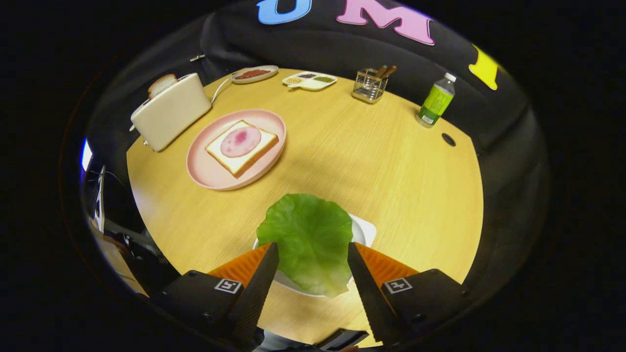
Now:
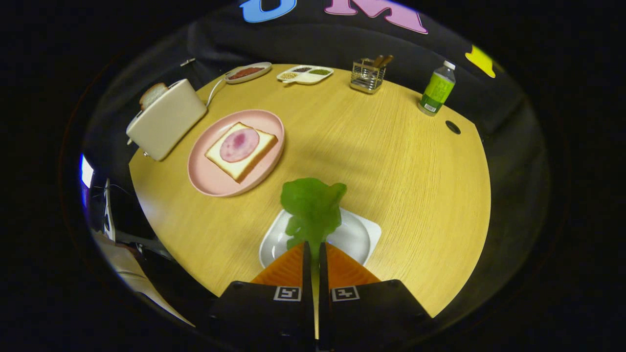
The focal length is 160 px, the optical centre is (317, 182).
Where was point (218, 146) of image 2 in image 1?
[219, 141]
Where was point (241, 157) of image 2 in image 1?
[242, 153]
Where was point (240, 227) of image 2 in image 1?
[233, 222]
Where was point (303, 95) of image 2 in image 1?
[306, 100]
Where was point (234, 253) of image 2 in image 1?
[224, 249]
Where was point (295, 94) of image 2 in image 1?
[298, 99]
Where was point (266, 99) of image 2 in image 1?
[270, 101]
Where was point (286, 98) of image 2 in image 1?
[289, 101]
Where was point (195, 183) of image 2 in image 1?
[193, 174]
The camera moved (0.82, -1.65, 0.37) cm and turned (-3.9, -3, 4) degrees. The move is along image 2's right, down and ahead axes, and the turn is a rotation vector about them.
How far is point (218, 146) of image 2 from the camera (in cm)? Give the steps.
In image 1: (219, 141)
Lens distortion: too large to triangulate
Depth by eye ≈ 25.5 cm
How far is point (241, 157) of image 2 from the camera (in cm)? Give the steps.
In image 1: (242, 153)
Lens distortion: too large to triangulate
Depth by eye ≈ 23.9 cm
